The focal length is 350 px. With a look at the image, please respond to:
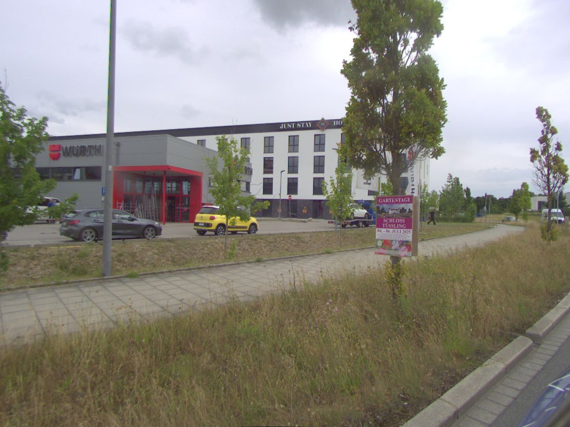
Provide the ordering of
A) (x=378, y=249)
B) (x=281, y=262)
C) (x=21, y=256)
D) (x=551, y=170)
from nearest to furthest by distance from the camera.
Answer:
1. (x=378, y=249)
2. (x=281, y=262)
3. (x=21, y=256)
4. (x=551, y=170)

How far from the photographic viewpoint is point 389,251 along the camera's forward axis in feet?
17.4

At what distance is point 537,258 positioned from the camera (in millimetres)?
9915

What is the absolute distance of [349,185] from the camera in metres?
19.1

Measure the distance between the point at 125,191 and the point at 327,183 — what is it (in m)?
18.1

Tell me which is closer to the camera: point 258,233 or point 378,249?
point 378,249

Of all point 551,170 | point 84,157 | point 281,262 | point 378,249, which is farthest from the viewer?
point 84,157

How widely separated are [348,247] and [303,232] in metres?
11.4

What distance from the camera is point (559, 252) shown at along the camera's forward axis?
1045 centimetres

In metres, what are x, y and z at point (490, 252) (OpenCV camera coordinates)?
(6.13, 1.13, 10.76)

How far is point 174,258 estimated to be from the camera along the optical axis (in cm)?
1478

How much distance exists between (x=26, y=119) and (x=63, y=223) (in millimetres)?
6845

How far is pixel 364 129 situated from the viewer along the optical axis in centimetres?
499

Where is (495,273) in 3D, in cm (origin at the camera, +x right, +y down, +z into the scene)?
(460, 127, 787)

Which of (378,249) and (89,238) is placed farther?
(89,238)

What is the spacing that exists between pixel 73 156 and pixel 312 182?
32729mm

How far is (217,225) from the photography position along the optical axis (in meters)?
18.8

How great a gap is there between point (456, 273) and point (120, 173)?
26.9 m

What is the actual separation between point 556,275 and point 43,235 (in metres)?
19.8

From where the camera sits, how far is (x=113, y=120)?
6.56 metres

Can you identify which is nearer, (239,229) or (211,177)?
(211,177)

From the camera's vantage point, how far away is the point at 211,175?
44.7 ft

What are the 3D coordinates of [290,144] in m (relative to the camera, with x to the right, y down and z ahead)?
(0.86, -10.33, 54.90)
